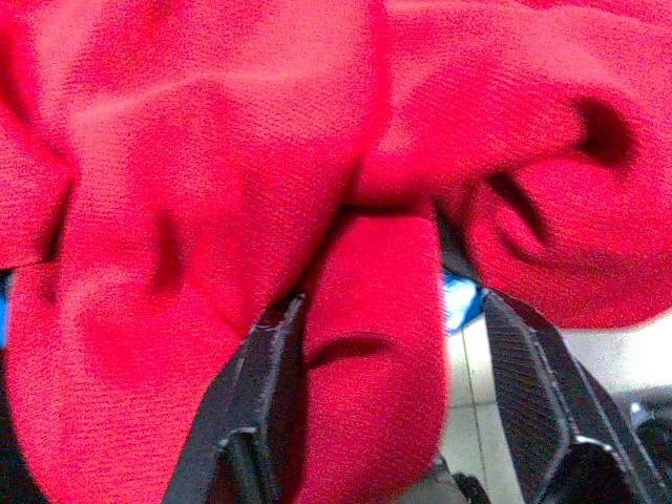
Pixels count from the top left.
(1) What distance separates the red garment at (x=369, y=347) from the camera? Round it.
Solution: 4 in.
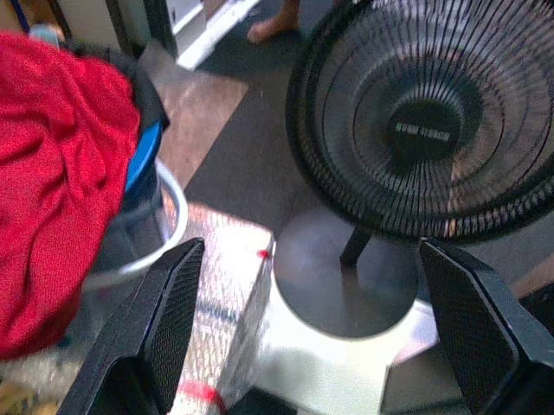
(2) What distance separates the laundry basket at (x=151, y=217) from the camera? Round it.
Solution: 15 in.
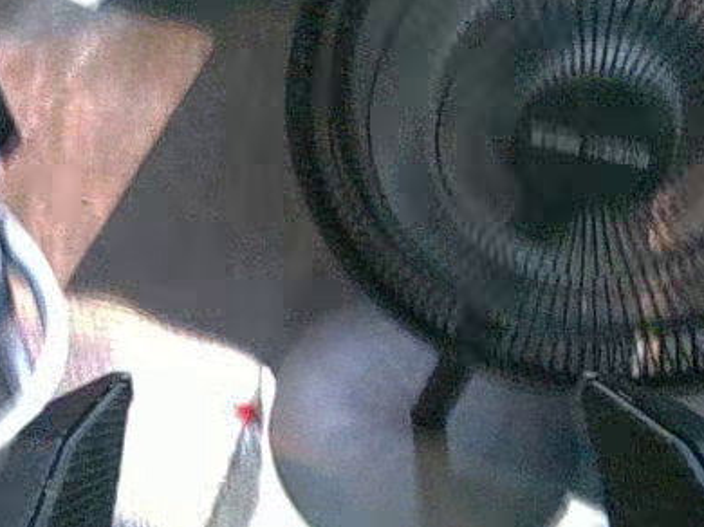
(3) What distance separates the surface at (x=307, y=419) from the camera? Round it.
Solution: 30 in.
